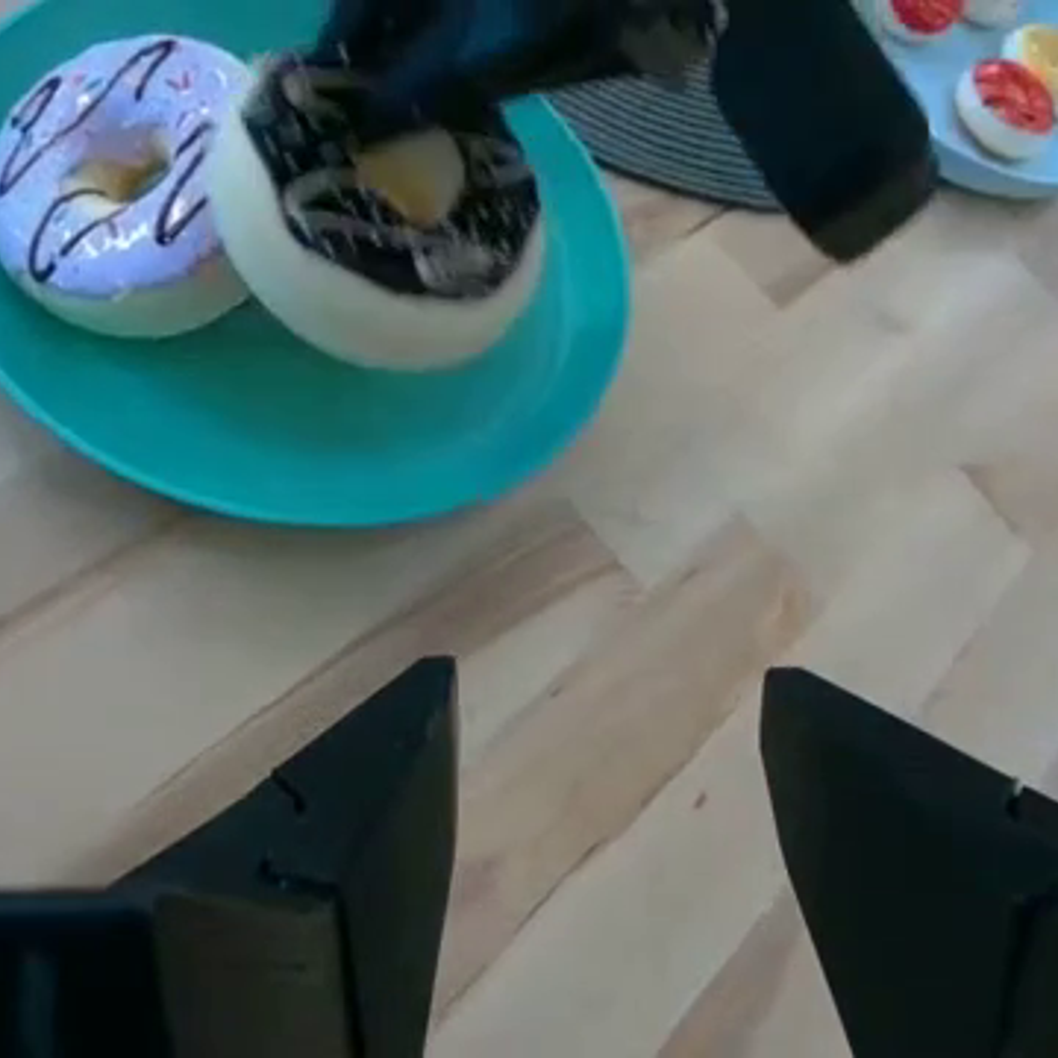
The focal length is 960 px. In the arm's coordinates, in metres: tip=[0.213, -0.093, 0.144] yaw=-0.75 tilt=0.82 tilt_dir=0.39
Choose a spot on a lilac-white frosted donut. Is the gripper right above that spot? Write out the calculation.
Lilac-white frosted donut: pixel (119, 177)
Spot straight below the gripper: (327, 824)
Error right in the image ≈ -0.075 m
Error up in the image ≈ 0.158 m
Image right, in the arm's axes = (cos(yaw), sin(yaw)) = (cos(-0.75), sin(-0.75)) = (0.732, -0.682)
Image up, in the arm's axes = (-sin(yaw), cos(yaw)) = (0.682, 0.732)
Move = error right × image right + error up × image up = -0.075 × (0.732, -0.682) + 0.158 × (0.682, 0.732) = (0.053, 0.167) m
New position = tip + move = (0.213, -0.093) + (0.053, 0.167) = (0.266, 0.074) m
Distance to move = √(0.053² + 0.167²) = 0.175 m
Lined up (within 0.02 m)? 0.175 ≥ 0.02, so no
